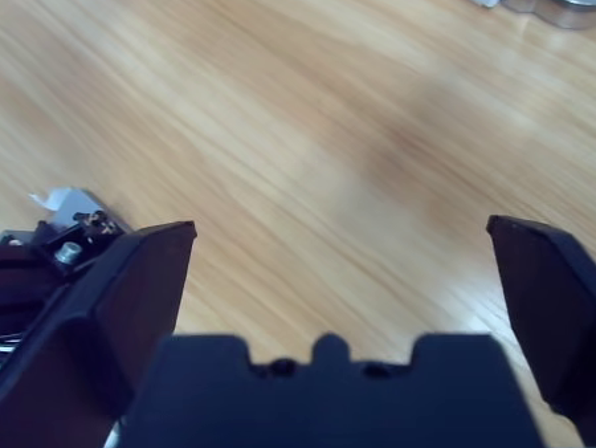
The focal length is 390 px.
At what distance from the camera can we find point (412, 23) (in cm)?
25.9

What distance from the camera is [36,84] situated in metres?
0.359

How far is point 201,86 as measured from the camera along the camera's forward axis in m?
0.306

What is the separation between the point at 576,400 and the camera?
7.6cm

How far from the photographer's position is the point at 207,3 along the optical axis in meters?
0.309

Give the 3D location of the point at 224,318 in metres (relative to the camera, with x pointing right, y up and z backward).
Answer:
(-0.053, -0.069, -0.288)

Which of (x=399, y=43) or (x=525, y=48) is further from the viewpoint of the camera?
(x=399, y=43)

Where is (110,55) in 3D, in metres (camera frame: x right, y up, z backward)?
(-0.150, 0.135, -0.335)

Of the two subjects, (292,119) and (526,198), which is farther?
(292,119)

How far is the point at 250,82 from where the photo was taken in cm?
29.3

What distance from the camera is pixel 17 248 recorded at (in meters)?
0.275

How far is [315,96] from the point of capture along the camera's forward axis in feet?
0.909

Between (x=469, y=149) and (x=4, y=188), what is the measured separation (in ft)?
1.257

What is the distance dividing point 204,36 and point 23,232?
0.202 m

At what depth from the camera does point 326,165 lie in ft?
0.889

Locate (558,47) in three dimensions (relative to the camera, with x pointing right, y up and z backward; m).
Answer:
(0.156, 0.107, -0.229)

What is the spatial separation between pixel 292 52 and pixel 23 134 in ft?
0.814

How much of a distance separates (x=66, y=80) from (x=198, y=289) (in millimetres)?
212

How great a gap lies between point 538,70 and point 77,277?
33.2cm

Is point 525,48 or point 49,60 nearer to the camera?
point 525,48

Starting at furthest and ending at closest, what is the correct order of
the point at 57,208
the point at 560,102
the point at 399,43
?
the point at 57,208, the point at 399,43, the point at 560,102

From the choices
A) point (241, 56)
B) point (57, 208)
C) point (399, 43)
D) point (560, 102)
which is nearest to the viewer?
point (560, 102)

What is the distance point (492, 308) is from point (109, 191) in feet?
0.967
